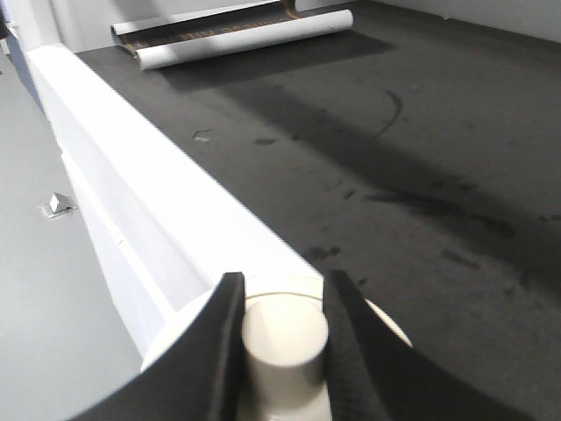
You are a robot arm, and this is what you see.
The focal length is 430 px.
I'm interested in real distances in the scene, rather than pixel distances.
The distance from the point at (29, 205) to the point at (547, 145) is 193 centimeters.
As the crow flies, the point at (160, 372) to the point at (195, 48) is 71 centimeters.
The point at (100, 330) is more remote from the camera than the point at (160, 372) by 123 centimeters.
